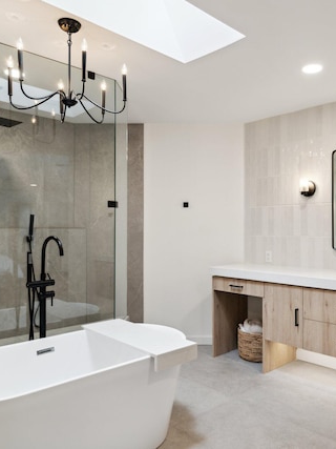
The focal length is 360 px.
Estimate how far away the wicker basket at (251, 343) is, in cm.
353.5
